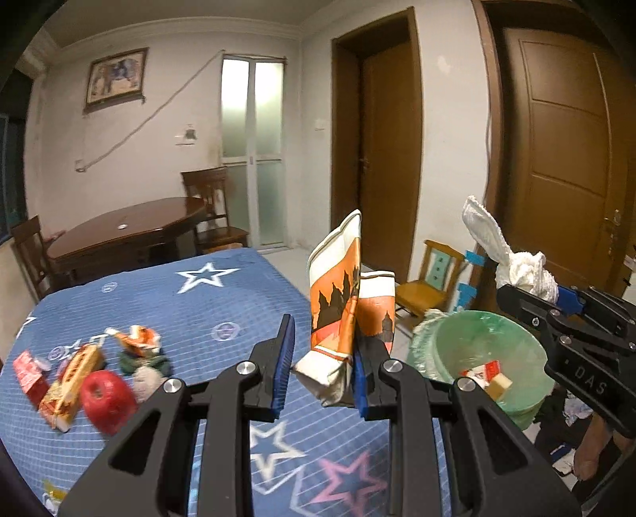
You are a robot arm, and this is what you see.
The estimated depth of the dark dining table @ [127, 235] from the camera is 81.6 cm.
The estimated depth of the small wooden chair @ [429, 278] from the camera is 138.8 cm.
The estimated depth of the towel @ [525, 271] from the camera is 12.1 cm.
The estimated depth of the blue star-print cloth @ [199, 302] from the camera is 41.6 cm.
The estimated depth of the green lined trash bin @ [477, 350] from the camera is 41.2 cm.
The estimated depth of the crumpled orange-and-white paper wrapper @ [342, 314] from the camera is 10.4 cm.
